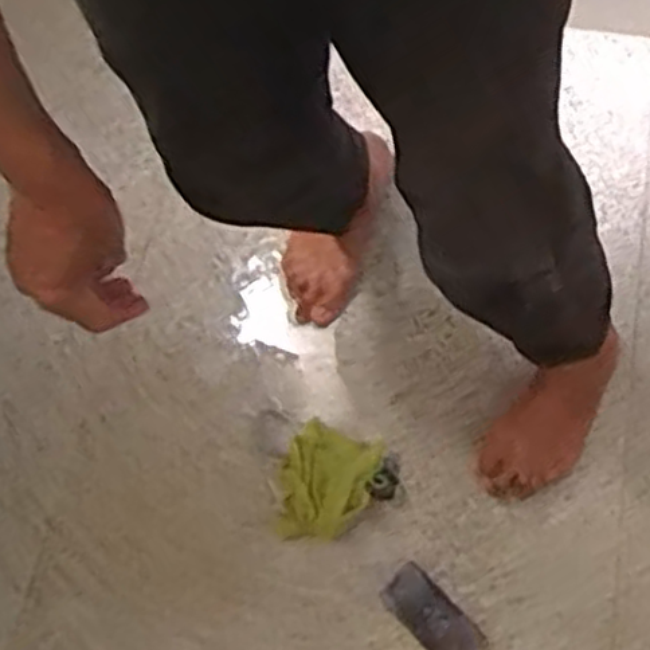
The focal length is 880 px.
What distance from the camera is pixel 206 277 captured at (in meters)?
1.119

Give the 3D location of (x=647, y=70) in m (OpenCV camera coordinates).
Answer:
(0.427, -0.336, 1.090)

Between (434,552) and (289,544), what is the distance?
0.152 meters

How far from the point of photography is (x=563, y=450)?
93.5 centimetres

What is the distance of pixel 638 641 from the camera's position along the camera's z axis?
90.2cm

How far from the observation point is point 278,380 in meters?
1.068

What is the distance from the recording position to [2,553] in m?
1.058

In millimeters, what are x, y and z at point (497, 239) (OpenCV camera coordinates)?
(117, -58, 588)

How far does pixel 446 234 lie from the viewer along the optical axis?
23.42 inches

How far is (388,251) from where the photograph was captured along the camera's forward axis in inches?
42.65

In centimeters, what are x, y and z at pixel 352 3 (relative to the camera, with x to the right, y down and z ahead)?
(1.6, -19.9, 53.1)

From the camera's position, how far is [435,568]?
962mm

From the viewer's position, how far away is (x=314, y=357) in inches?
42.10
